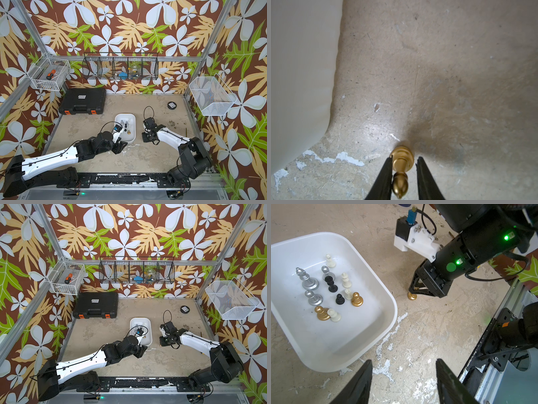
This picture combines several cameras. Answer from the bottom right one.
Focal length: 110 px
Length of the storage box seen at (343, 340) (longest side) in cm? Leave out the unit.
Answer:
24.6
